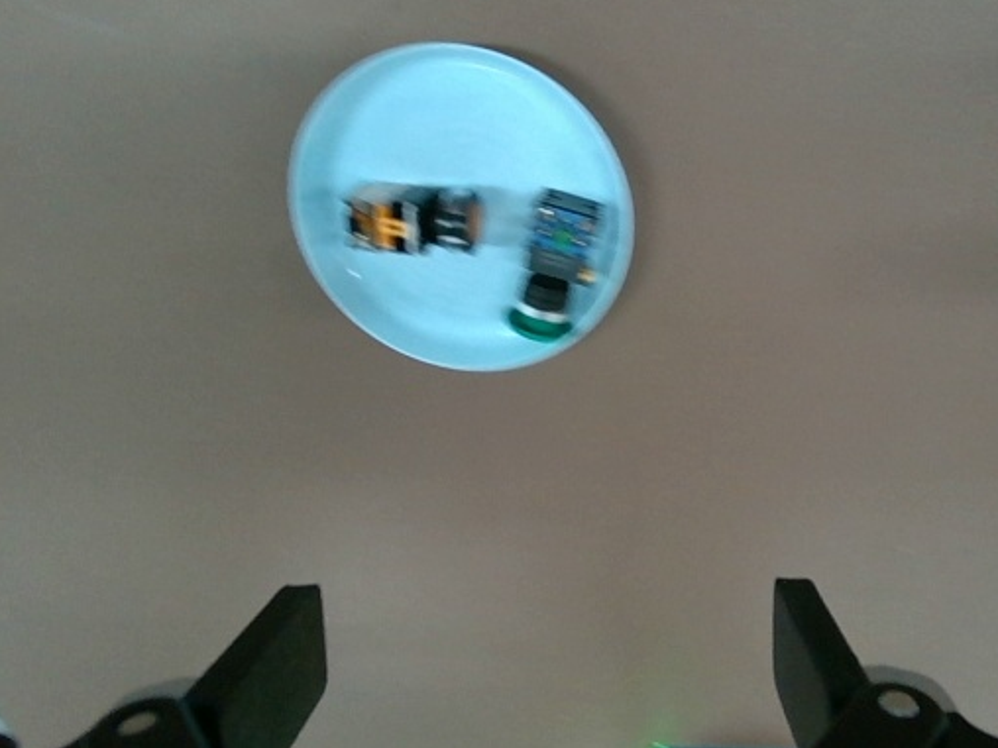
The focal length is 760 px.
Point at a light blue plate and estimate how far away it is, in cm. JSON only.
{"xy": [427, 114], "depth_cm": 40.2}
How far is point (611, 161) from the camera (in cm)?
38.9
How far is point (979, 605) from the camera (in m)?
0.518
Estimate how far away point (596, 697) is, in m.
0.589
